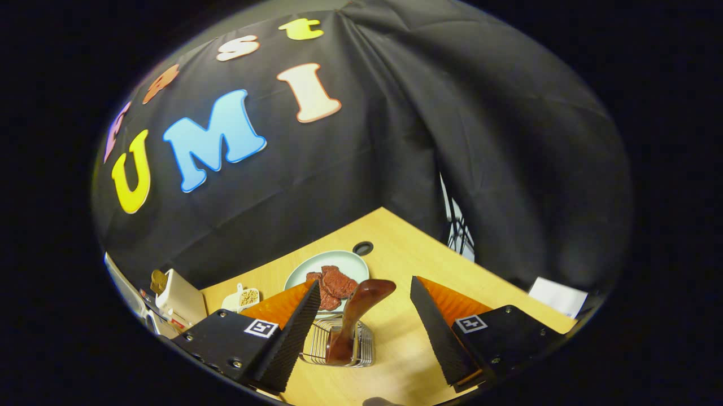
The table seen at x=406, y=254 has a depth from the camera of 364 millimeters.
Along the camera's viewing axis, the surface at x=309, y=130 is 541 millimeters out.
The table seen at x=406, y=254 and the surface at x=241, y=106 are 711 millimeters apart.
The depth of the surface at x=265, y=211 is 532 millimeters.
